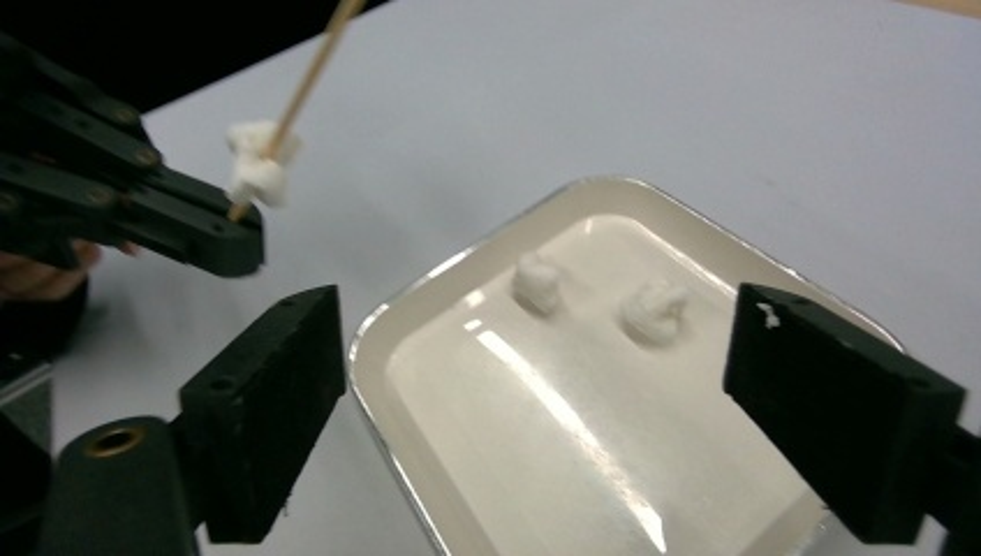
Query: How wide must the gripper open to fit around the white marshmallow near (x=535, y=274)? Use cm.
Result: 1.9 centimetres
